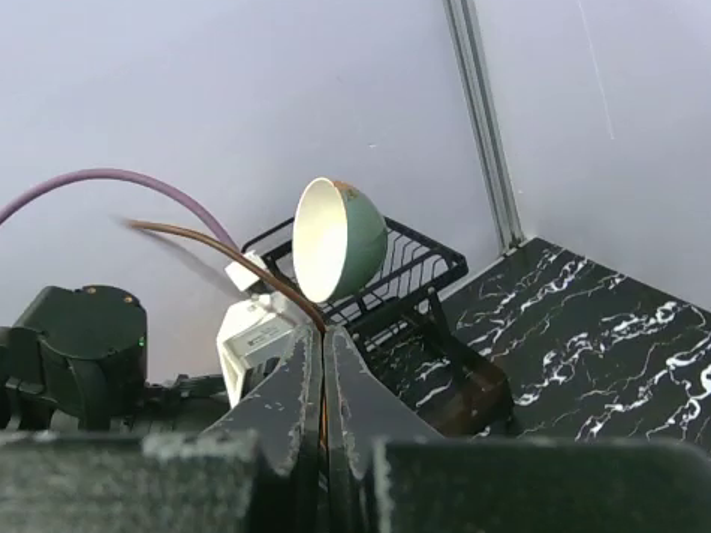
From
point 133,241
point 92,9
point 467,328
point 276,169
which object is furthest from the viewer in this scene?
point 467,328

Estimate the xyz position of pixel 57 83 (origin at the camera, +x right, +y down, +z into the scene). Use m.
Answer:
(-0.338, -0.208, 0.643)

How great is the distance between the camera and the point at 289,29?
2.448 ft

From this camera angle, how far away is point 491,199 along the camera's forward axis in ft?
3.346

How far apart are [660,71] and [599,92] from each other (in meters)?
0.092

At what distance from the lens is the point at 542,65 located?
2.580 ft

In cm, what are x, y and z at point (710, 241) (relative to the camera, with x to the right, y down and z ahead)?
(42.8, -3.0, 72.1)

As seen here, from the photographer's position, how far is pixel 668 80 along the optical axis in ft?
2.113

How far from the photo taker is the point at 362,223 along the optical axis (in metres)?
0.669

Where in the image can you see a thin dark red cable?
[261,271]

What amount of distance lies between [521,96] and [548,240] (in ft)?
0.866

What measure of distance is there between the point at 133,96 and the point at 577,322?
0.661 meters

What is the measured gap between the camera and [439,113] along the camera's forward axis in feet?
2.965

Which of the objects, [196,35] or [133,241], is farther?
[133,241]

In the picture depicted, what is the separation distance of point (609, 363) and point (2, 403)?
691mm

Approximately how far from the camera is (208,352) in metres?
0.870

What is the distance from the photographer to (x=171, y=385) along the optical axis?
36.9 cm

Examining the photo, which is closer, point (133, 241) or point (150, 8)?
point (150, 8)
